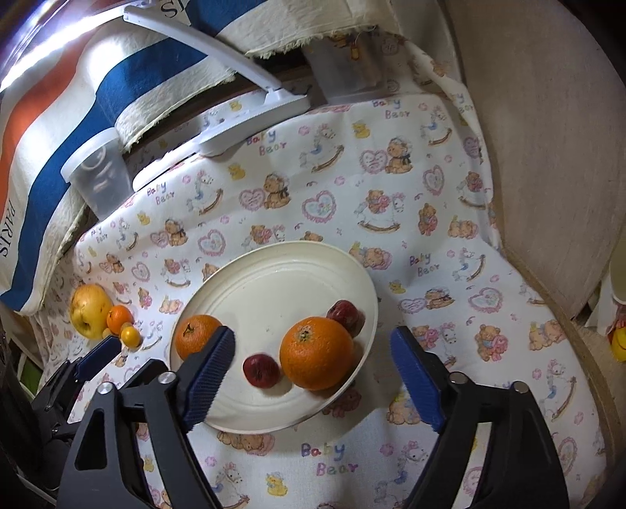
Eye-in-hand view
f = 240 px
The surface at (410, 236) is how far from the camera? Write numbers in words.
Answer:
twenty-three centimetres
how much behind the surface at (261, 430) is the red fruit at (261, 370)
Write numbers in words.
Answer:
three centimetres
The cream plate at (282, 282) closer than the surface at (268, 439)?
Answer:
no
